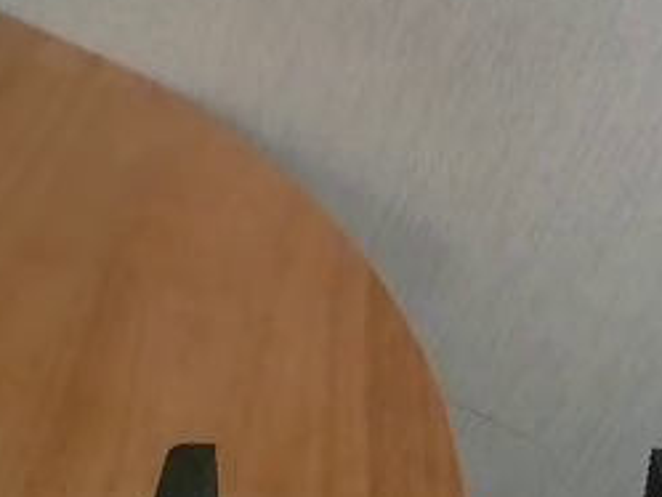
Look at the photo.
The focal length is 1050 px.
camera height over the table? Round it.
10 inches
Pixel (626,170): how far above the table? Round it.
2 inches
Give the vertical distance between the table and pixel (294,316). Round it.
0 inches
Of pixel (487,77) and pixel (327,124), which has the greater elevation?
Pixel (487,77)
